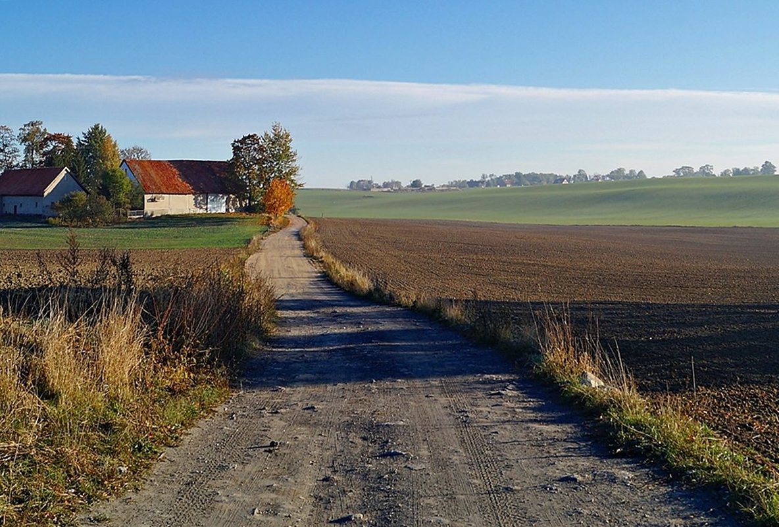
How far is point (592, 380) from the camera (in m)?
10.781
